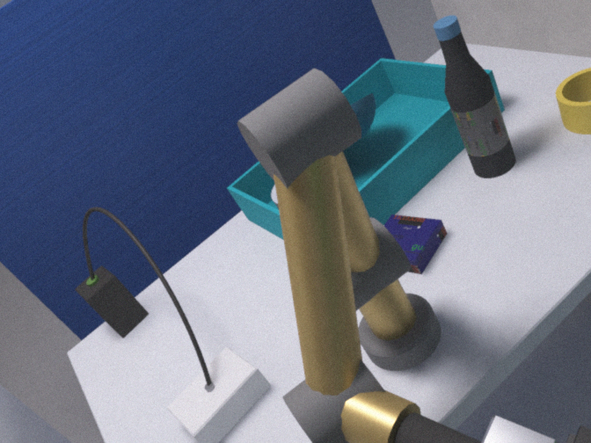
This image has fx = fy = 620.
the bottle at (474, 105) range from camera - 804 mm.
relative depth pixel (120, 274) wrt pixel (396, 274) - 661 mm.
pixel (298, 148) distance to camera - 483 mm.
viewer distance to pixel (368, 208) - 882 mm.
